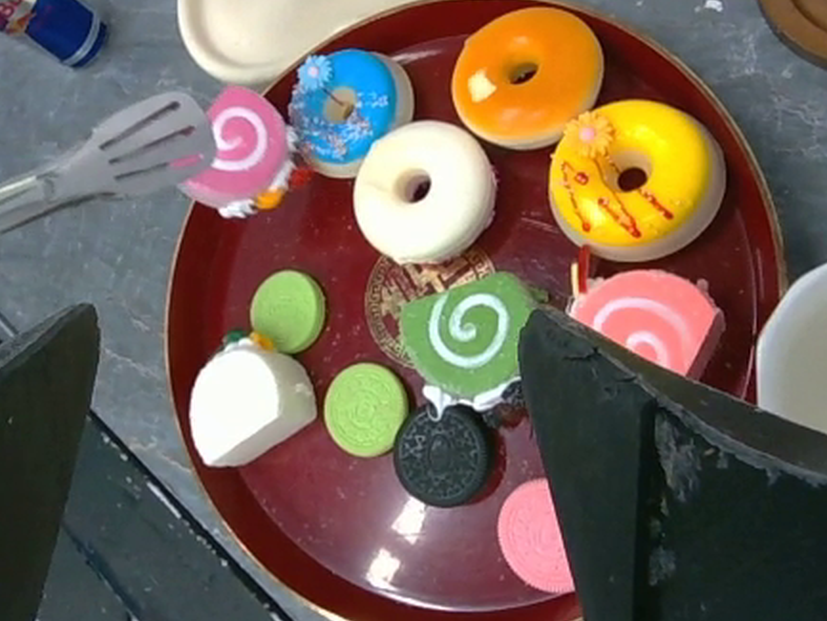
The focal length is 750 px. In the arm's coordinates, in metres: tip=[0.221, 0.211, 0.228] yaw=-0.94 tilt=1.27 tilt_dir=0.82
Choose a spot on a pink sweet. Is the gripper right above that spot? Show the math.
Pink sweet: pixel (652, 312)
Going straight down, the gripper lands at: (568, 411)
Offset right in the picture ≈ 0.044 m
Offset up in the picture ≈ 0.030 m
Picture right, in the arm's axes = (cos(yaw), sin(yaw)) = (cos(-0.94), sin(-0.94)) = (0.590, -0.808)
Picture up, in the arm's axes = (-sin(yaw), cos(yaw)) = (0.808, 0.590)
Move = offset right × picture right + offset up × picture up = 0.044 × (0.590, -0.808) + 0.030 × (0.808, 0.590) = (0.050, -0.018) m
New position = tip + move = (0.221, 0.211) + (0.050, -0.018) = (0.271, 0.193) m
Length of the move = √(0.050² + (-0.018)²) = 0.053 m
Lined up (within 0.02 m)? 0.053 ≥ 0.02, so no
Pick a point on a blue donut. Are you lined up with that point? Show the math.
Blue donut: pixel (329, 140)
Going straight down, the gripper lands at: (568, 411)
Offset right in the picture ≈ -0.095 m
Offset up in the picture ≈ 0.138 m
Picture right, in the arm's axes = (cos(yaw), sin(yaw)) = (cos(-0.94), sin(-0.94)) = (0.590, -0.808)
Picture up, in the arm's axes = (-sin(yaw), cos(yaw)) = (0.808, 0.590)
Move = offset right × picture right + offset up × picture up = -0.095 × (0.590, -0.808) + 0.138 × (0.808, 0.590) = (0.055, 0.158) m
New position = tip + move = (0.221, 0.211) + (0.055, 0.158) = (0.276, 0.369) m
Length of the move = √(0.055² + 0.158²) = 0.167 m
Lined up (within 0.02 m)? 0.167 ≥ 0.02, so no
